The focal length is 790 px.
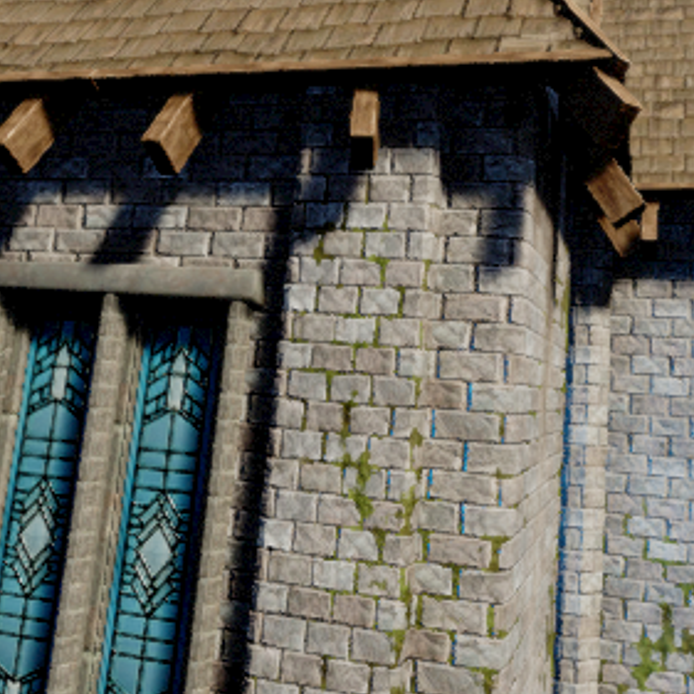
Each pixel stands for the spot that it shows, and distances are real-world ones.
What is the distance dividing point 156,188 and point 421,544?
319 centimetres

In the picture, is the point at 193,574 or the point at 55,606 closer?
the point at 193,574

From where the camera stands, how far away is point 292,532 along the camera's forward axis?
17.0ft

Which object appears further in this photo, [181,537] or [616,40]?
[616,40]

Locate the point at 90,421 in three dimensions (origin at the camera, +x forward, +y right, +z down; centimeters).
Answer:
(592, -175, 48)

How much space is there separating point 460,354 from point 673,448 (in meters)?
3.38

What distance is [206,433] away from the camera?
5.87 metres

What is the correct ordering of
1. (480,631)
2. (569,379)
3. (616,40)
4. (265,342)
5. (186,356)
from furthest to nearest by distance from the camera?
1. (616,40)
2. (569,379)
3. (186,356)
4. (265,342)
5. (480,631)

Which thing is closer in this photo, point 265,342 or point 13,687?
point 265,342

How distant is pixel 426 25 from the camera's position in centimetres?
509

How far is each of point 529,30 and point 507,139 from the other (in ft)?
2.33

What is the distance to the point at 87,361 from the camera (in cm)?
628

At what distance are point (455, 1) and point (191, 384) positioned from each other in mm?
3299

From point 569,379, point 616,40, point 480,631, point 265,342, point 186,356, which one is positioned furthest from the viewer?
point 616,40

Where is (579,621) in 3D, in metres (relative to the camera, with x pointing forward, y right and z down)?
(7.27, 2.13, 2.44)

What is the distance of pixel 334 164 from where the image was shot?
17.3ft

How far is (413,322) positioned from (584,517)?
11.1ft

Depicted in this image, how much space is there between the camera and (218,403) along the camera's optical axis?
5.60 meters

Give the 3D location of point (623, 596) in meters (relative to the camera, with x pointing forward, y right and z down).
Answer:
(7.42, 2.60, 2.29)

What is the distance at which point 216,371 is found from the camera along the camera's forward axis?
5879mm

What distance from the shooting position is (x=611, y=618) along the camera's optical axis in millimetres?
7446

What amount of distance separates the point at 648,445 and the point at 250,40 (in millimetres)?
5091

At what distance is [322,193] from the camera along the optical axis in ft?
17.3
